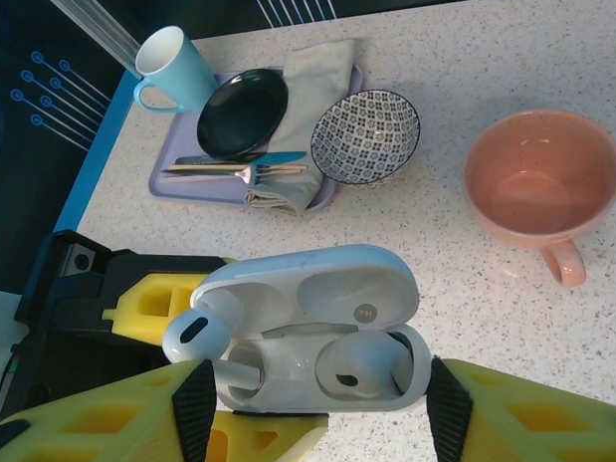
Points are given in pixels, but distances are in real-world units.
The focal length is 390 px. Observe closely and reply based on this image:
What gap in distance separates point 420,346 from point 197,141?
555mm

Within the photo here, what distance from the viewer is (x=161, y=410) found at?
6.6 centimetres

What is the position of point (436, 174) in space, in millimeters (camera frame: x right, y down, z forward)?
(142, -62, 428)

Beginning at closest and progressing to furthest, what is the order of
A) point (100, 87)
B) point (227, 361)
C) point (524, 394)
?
point (524, 394)
point (227, 361)
point (100, 87)

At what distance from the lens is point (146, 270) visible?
0.445 ft

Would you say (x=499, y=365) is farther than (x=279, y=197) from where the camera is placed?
No

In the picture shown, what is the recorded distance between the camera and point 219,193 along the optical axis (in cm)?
53.8

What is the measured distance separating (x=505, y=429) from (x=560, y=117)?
34.4 cm

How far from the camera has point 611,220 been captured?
0.345 meters

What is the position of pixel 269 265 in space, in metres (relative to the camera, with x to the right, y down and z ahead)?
(-0.010, 0.009, 0.096)

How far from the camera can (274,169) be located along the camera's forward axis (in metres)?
0.496

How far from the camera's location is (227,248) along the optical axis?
0.505m

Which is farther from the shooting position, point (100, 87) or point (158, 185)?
point (100, 87)

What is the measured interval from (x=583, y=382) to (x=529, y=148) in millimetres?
207

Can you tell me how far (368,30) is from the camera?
0.548 metres

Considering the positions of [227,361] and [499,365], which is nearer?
[227,361]

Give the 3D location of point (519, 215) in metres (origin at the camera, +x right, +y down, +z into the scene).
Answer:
(0.205, -0.015, 0.372)

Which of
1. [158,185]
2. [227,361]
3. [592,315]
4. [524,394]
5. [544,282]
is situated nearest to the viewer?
[524,394]

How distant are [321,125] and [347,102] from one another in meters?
0.040

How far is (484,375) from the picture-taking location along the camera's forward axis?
0.078m

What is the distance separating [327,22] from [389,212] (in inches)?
13.24

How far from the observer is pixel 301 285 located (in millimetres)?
96

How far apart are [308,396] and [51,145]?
2.428 feet
